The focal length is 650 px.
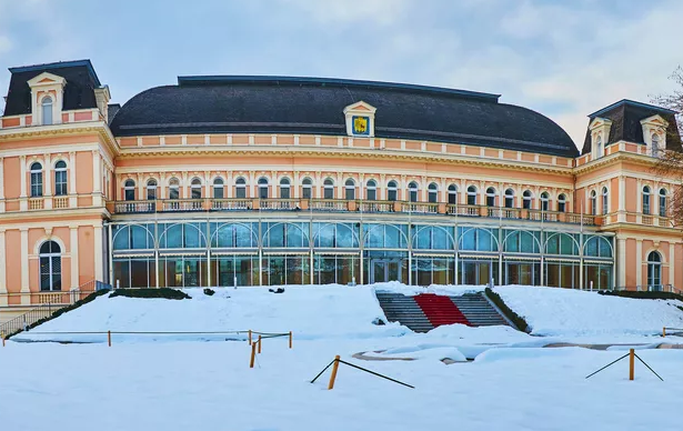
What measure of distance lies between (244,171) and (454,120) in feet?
54.5

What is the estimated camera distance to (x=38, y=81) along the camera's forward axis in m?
38.5

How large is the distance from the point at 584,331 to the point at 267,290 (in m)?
15.7

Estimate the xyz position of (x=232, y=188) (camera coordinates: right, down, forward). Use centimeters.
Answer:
(-741, -185, 4397)

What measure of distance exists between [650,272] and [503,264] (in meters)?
12.2

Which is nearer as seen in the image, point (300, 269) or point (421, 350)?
point (421, 350)

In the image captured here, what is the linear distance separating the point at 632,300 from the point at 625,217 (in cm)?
975

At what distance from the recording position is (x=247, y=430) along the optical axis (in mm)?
9274

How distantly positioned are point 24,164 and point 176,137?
9.47m

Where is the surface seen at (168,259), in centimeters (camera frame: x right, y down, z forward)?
(-1049, 265, 3904)

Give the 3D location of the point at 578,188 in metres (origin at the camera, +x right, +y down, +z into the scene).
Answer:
(18.28, -2.11, 50.36)

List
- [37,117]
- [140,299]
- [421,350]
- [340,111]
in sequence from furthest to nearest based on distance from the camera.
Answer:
[340,111] → [37,117] → [140,299] → [421,350]

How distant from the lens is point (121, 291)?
33999mm

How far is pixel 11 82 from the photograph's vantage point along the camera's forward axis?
131 ft

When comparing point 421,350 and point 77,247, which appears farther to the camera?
point 77,247

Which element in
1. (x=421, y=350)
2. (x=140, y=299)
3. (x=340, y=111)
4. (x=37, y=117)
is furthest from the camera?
(x=340, y=111)

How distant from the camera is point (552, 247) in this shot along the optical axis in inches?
1752

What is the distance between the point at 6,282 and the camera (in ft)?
125

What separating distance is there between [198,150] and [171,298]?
13129 mm

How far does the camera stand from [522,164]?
48045 mm

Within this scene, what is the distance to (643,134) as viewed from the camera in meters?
47.6

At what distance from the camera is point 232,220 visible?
3884cm
